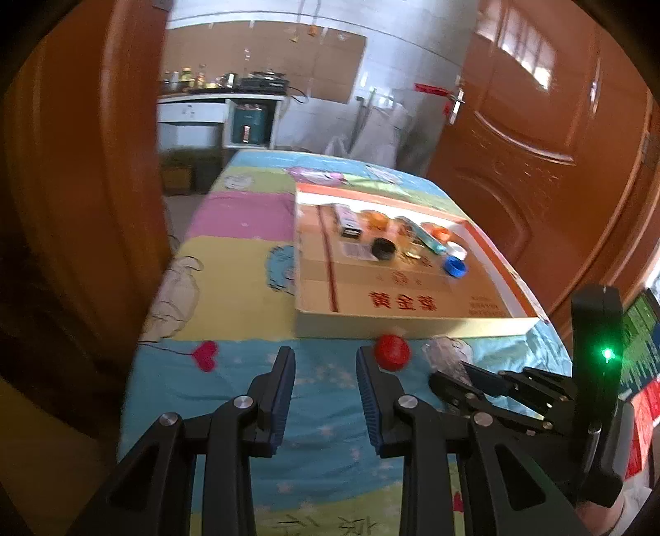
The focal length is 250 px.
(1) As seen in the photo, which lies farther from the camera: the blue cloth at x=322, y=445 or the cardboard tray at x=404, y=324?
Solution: That would be the cardboard tray.
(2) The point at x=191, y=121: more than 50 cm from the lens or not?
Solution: Yes
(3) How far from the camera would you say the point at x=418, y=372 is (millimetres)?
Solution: Looks like 195 mm.
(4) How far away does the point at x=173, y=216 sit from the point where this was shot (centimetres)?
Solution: Roughly 133.5 cm.
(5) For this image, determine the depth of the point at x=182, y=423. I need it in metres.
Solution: Its depth is about 0.065 m.
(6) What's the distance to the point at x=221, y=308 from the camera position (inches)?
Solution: It's 7.7 in away.
